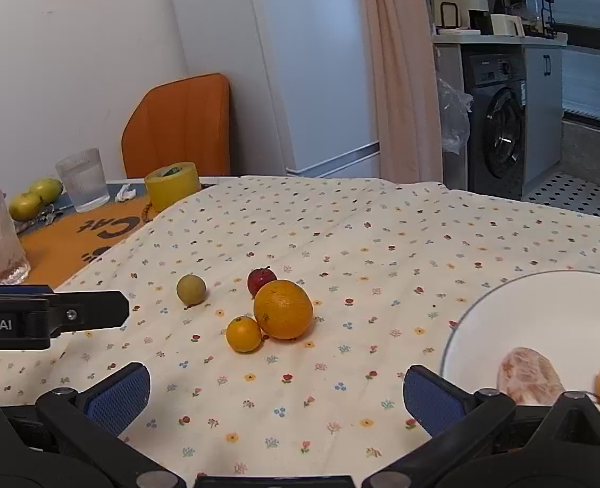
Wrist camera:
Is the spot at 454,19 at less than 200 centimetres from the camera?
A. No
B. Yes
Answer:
B.
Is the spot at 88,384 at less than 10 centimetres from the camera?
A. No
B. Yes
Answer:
A.
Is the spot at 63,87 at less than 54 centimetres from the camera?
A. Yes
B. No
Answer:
B.
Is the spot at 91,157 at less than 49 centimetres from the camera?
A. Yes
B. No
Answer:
B.
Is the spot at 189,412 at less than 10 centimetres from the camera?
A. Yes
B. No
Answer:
B.
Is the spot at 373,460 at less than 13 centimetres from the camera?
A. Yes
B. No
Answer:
B.
